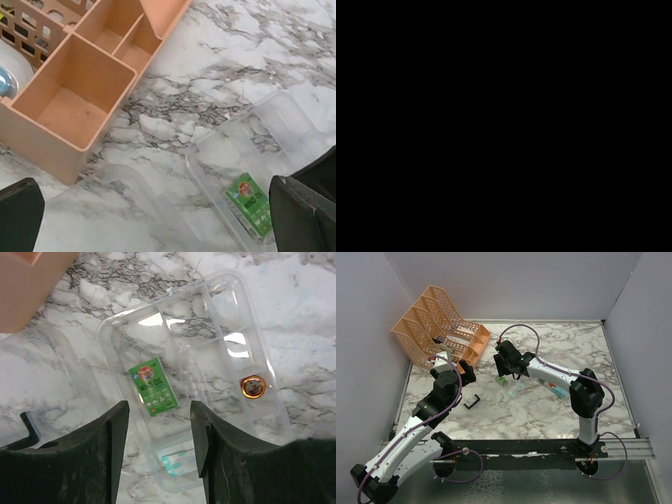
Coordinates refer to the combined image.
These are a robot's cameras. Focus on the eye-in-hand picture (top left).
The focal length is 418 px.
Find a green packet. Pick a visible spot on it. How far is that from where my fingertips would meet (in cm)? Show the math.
Where the fingertips would meet: at (154, 186), depth ≈ 14.9 cm
Green packet: at (248, 202), depth ≈ 39.8 cm
Ahead = object depth − fingertip depth = 39.8 − 14.9 = 24.9 cm
Right of the fingertips ≈ 7.7 cm
Down from the fingertips ≈ 4.7 cm
Total distance = √(ahead² + right² + down²) = √(24.9² + 7.7² + 4.7²) = 26.5 cm
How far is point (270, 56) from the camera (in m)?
0.51
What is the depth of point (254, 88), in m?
0.48
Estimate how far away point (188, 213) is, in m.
0.40
